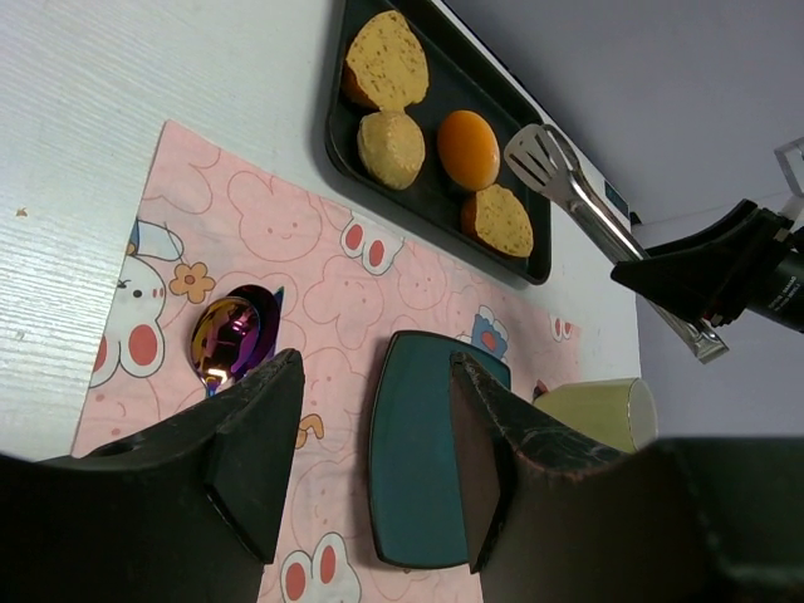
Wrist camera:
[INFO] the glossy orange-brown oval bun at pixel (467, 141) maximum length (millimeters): 81
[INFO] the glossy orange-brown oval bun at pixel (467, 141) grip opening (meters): 0.056
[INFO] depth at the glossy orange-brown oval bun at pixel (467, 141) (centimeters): 47.7
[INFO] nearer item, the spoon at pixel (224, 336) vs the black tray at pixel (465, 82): spoon
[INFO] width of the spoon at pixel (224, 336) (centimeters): 3.7
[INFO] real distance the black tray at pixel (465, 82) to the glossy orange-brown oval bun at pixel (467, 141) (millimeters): 129
